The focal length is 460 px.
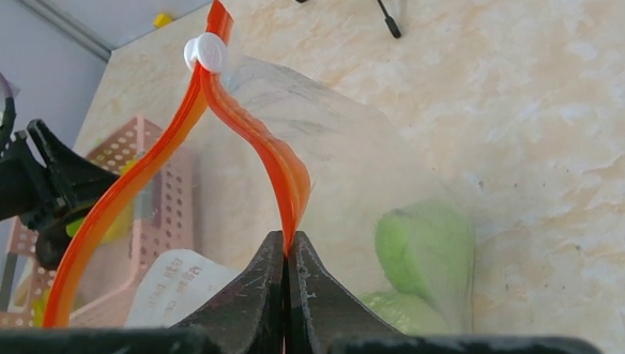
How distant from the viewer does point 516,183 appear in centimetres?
35.2

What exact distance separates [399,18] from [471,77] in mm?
128

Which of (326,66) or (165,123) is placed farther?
(165,123)

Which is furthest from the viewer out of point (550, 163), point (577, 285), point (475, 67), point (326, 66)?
point (326, 66)

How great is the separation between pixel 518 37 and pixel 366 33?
17.0 centimetres

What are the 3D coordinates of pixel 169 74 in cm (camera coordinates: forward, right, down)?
(74.7, -23.3, -16.7)

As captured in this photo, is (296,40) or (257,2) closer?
(296,40)

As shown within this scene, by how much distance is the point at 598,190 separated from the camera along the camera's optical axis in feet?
1.04

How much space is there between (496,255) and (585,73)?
0.16 m

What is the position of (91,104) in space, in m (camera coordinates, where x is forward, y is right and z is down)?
(0.875, -0.426, -0.140)

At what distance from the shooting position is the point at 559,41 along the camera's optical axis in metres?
0.38

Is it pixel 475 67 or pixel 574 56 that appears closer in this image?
pixel 574 56

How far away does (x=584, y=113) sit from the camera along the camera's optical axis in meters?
0.35

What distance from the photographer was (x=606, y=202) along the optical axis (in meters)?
0.31

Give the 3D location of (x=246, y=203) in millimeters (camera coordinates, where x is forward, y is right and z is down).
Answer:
(507, -73, 29)

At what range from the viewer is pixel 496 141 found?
0.38 m

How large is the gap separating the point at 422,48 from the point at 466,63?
55 millimetres

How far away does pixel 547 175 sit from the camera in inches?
13.47

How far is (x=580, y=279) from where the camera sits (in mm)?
301

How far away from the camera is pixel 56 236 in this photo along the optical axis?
0.50 m

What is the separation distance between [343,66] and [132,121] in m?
0.27

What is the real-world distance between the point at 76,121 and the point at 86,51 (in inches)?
6.05

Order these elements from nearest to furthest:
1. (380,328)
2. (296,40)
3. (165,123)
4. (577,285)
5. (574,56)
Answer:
1. (380,328)
2. (577,285)
3. (574,56)
4. (296,40)
5. (165,123)
